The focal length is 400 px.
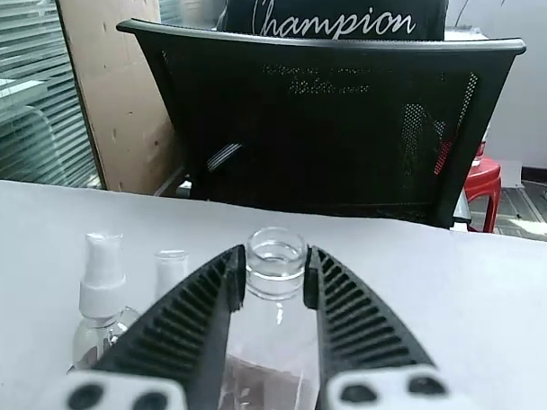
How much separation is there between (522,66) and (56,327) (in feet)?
7.493

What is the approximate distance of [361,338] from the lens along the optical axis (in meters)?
0.092

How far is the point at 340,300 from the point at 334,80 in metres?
0.433

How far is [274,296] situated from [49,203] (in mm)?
504

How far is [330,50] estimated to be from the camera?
0.468 m

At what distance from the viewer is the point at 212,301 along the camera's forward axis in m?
0.111

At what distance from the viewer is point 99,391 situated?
7.5 cm

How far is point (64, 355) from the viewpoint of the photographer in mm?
340

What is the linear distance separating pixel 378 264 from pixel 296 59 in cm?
26.0

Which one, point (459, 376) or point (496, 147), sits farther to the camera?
point (496, 147)

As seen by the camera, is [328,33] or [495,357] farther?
[328,33]

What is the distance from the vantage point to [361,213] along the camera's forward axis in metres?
0.644

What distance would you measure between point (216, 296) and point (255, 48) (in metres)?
0.432

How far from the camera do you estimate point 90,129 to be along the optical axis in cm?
110.6

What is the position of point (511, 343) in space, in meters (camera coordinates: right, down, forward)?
(0.214, 0.125, 0.361)

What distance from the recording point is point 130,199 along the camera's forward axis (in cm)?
56.5

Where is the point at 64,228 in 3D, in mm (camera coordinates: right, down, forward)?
(-253, 29, 500)

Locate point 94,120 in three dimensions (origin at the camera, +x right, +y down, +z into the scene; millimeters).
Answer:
(-482, -226, 1108)

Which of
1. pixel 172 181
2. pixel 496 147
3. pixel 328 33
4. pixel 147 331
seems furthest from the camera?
pixel 496 147

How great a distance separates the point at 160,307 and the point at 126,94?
1.255 meters

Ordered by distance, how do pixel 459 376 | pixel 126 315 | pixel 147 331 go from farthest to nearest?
pixel 459 376, pixel 126 315, pixel 147 331

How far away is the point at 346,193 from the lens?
622mm

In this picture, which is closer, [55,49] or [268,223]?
[268,223]
